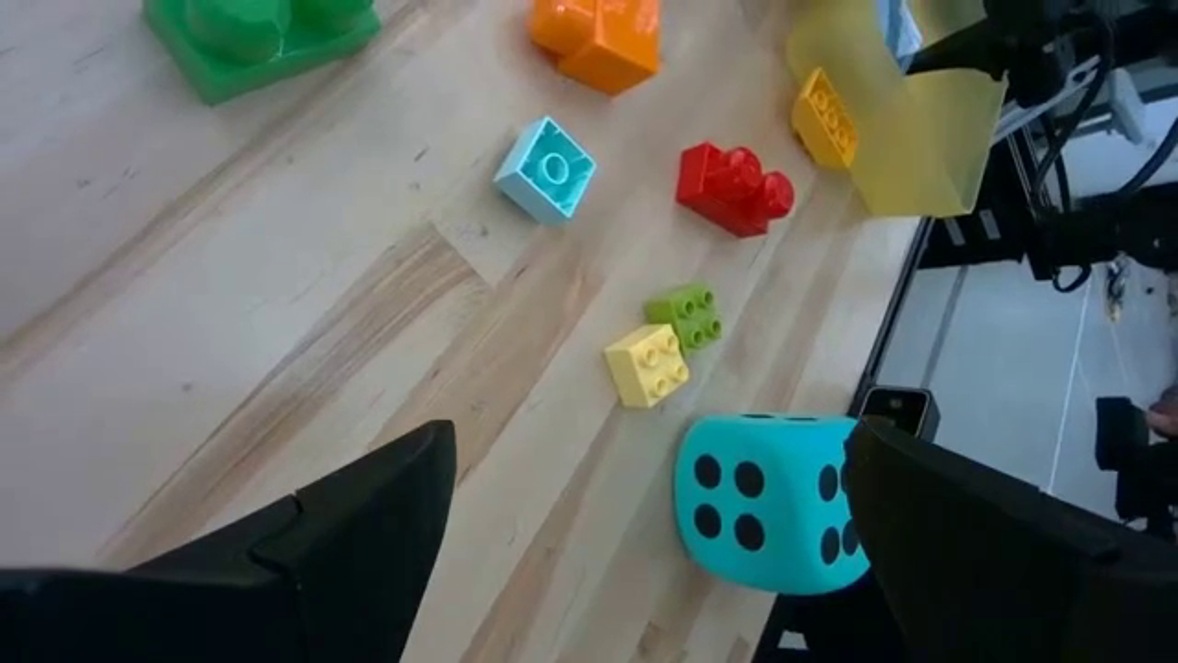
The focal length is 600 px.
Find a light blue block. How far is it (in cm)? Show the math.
Pixel: (547, 168)
Opposite edges: (511, 145), (582, 198)
Size in pixels = sqrt((582 - 511)**2 + (198 - 145)**2) = 89 px
True size ~ 3.7 cm
Depth = focal length * true size / size in pixels = 600 * 3.7 / 89 = 24.9 cm
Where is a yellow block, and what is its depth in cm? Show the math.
Pixel: (645, 361)
Opposite edges: (612, 377), (682, 354)
Size in pixels = sqrt((682 - 612)**2 + (377 - 354)**2) = 74 px
True size ~ 3.7 cm
Depth = focal length * true size / size in pixels = 600 * 3.7 / 74 = 30.0 cm
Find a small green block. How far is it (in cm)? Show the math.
Pixel: (685, 314)
Opposite edges: (671, 290), (700, 348)
Size in pixels = sqrt((700 - 671)**2 + (348 - 290)**2) = 65 px
True size ~ 3.4 cm
Depth = focal length * true size / size in pixels = 600 * 3.4 / 65 = 31.4 cm
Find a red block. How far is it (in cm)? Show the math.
Pixel: (735, 185)
Opposite edges: (681, 157), (783, 216)
Size in pixels = sqrt((783 - 681)**2 + (216 - 157)**2) = 118 px
True size ~ 6.7 cm
Depth = focal length * true size / size in pixels = 600 * 6.7 / 118 = 34.1 cm
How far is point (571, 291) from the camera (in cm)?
28.6
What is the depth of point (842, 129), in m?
0.412
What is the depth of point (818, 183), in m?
0.430
